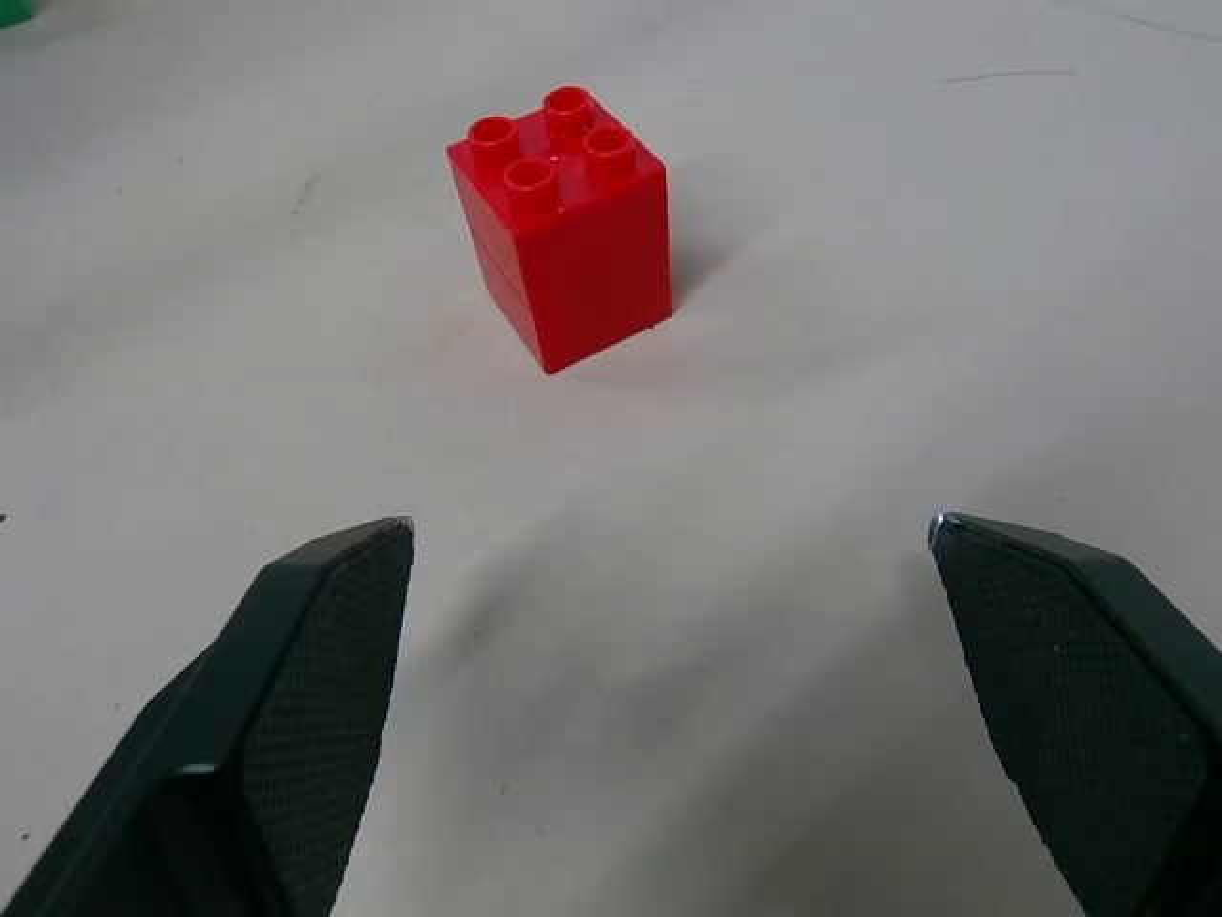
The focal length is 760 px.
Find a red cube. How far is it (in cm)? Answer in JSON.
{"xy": [562, 191], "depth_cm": 13.1}
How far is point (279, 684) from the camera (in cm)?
6.2
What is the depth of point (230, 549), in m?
0.136
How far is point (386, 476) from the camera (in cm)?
14.2
